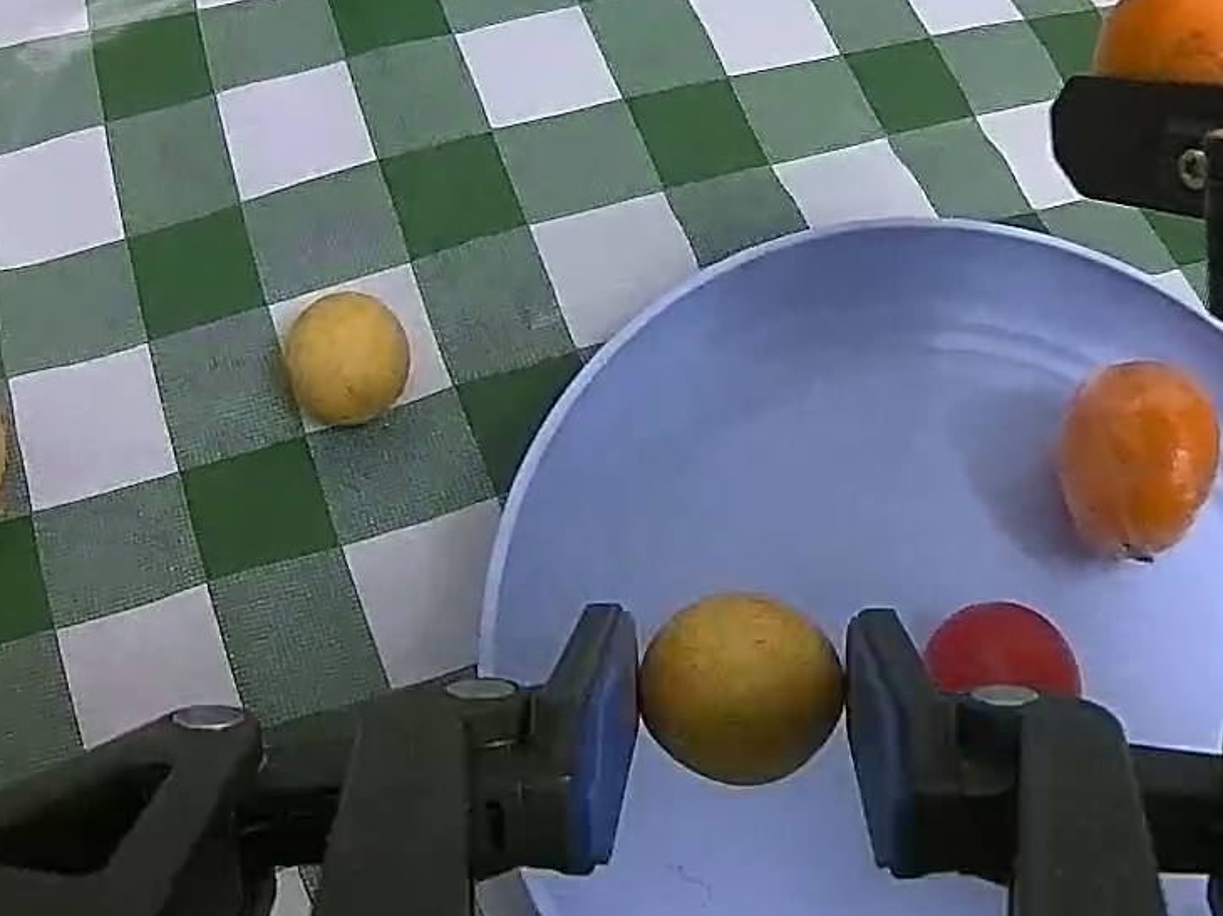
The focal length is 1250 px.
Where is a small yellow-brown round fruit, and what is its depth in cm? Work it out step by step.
Location: (739, 672)
Edge pixels: (672, 756), (808, 619)
Apparent size = √((808 − 672)² + (756 − 619)²) = 193 px
Physical size ≈ 2.2 cm
Distance = focal length × physical size ÷ apparent size = 1250 × 2.2 ÷ 193 = 14.2 cm
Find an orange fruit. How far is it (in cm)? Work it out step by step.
Location: (1138, 437)
Edge pixels: (1121, 555), (1153, 362)
Apparent size = √((1153 − 1121)² + (555 − 362)²) = 196 px
Physical size ≈ 4.1 cm
Distance = focal length × physical size ÷ apparent size = 1250 × 4.1 ÷ 196 = 26.1 cm
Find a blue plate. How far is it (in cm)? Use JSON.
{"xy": [831, 422], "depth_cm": 26.5}
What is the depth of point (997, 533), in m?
0.261
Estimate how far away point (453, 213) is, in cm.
27.7
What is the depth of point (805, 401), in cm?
26.5
